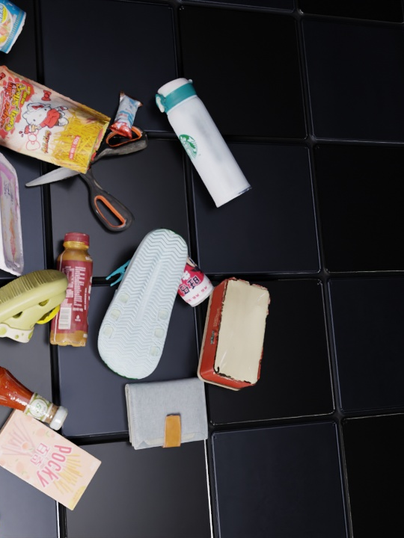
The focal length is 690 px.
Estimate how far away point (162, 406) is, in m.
1.078
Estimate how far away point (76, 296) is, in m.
1.040
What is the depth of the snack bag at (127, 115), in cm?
114.5
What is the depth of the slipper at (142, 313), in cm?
108.9
